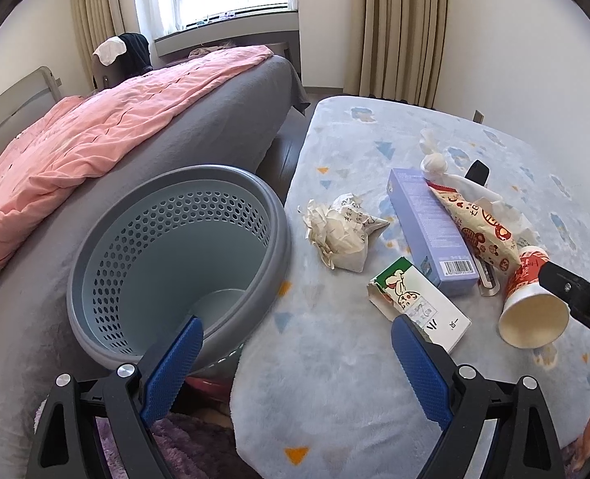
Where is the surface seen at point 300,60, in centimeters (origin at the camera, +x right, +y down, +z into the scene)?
(4.4, -154.6, 175.7)

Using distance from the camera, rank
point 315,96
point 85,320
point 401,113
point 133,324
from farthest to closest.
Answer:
1. point 315,96
2. point 401,113
3. point 133,324
4. point 85,320

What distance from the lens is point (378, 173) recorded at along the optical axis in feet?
1.013

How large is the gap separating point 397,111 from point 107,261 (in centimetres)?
60.2

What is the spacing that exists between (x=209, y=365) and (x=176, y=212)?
0.828 feet

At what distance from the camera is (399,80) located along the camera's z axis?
1.473 meters

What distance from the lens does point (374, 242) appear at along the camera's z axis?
0.214 m

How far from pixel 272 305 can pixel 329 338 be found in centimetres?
5.2

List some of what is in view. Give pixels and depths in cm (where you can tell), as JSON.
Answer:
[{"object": "small green-and-white carton", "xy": [419, 310], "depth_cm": 15.7}, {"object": "paper cup", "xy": [531, 310]}, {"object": "crumpled paper", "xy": [343, 235], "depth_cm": 19.8}, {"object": "grey perforated basket", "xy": [174, 263], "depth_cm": 37.8}]

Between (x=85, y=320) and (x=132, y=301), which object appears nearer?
(x=85, y=320)

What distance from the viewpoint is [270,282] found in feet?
0.632

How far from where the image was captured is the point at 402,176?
25.1cm

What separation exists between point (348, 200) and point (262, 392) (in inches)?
6.67

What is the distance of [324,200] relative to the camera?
27.4 cm

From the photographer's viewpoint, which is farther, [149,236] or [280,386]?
[149,236]

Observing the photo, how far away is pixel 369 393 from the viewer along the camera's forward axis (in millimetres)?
146

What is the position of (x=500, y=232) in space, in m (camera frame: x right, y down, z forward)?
(0.172, -0.009, 0.159)

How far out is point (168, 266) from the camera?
1.214 ft
